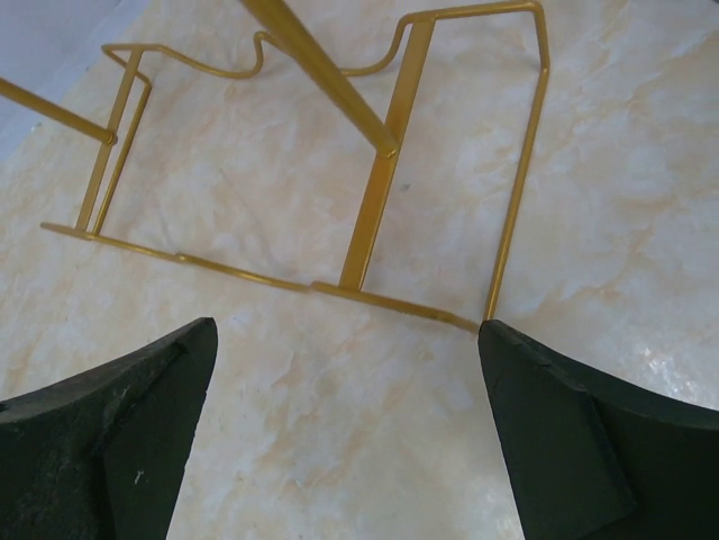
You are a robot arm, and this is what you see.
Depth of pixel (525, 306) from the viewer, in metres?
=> 0.21
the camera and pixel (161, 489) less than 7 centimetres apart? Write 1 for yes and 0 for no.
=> 0
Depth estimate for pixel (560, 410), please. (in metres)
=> 0.09
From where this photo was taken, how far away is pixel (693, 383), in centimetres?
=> 18
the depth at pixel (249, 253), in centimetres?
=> 30
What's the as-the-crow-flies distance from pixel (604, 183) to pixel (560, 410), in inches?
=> 6
